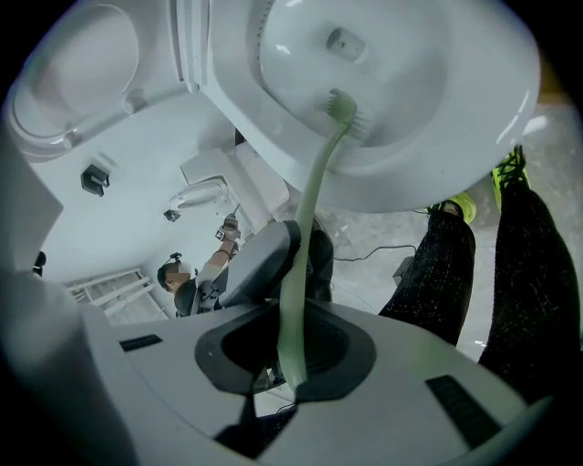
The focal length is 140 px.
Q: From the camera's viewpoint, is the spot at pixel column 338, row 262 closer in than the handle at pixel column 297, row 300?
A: no
